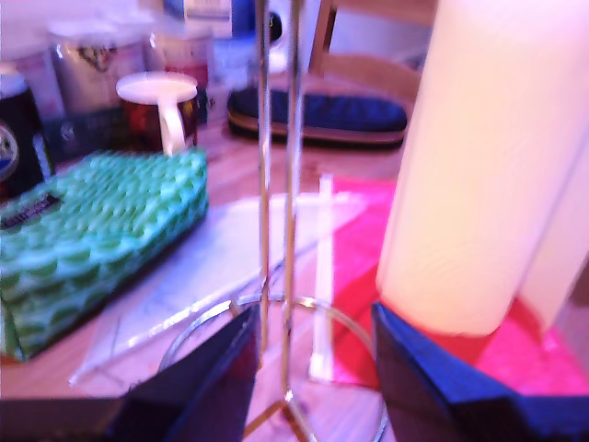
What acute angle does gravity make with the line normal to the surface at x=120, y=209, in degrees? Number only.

29

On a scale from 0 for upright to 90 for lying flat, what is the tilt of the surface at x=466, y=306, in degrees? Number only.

0

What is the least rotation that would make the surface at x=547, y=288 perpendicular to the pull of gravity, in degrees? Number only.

90

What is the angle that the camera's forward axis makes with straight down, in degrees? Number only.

56

